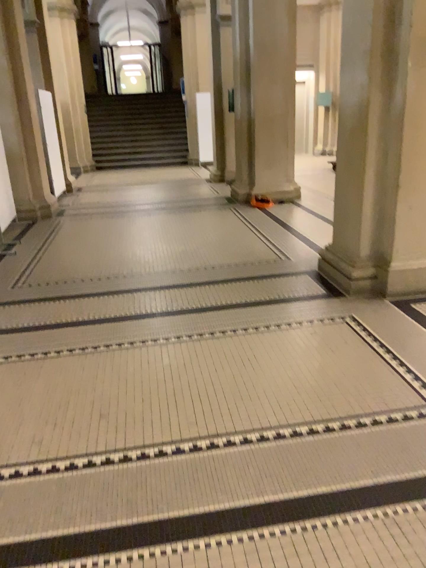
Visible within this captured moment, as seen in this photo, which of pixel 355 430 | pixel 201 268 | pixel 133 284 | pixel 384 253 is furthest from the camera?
pixel 201 268

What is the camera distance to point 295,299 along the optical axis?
151 inches

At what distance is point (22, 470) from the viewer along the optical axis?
2.08 m

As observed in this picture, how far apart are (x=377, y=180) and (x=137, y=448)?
2.59 meters

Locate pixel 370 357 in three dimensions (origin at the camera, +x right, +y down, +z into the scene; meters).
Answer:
(0.96, 0.48, 2.87)

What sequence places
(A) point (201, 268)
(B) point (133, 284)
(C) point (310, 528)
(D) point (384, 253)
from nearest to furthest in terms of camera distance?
1. (C) point (310, 528)
2. (D) point (384, 253)
3. (B) point (133, 284)
4. (A) point (201, 268)

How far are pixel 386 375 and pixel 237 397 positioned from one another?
862 mm

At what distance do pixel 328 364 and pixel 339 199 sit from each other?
1621 millimetres

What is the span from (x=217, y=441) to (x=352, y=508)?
0.66 meters

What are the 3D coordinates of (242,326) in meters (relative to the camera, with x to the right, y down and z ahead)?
(0.21, 0.35, 3.41)

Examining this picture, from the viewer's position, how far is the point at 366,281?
12.4ft

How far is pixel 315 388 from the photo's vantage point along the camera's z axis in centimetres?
259

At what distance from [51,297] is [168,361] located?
5.51ft

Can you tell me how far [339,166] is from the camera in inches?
151

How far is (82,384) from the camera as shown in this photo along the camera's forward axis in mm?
2766

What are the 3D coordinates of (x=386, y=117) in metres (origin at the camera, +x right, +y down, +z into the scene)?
(1.25, -1.15, 3.40)

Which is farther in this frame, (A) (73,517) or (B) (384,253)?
(B) (384,253)

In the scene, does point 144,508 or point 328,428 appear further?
point 328,428

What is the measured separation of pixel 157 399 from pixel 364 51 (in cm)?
274

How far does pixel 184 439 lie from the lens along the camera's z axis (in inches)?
88.4

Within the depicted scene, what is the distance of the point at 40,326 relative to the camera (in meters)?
3.59

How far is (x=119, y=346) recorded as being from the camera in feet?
10.5

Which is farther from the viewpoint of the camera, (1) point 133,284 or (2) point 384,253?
(1) point 133,284
